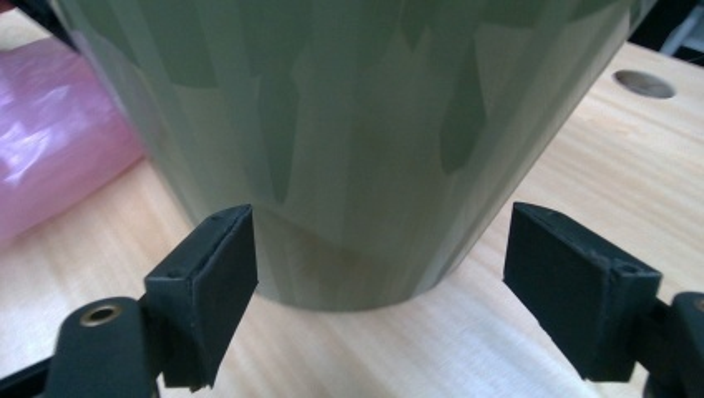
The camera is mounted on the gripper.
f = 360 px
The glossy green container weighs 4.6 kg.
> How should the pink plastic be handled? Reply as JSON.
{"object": "pink plastic", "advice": "grip it gently so the thin plastic doesn't tear"}
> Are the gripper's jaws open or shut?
Open
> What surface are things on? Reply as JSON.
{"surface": "light wood-grain tabletop"}
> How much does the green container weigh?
The green container weighs 4.6 kg.
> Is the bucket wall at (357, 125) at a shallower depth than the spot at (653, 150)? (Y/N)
Y
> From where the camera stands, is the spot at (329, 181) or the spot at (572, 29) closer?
spot at (572, 29)
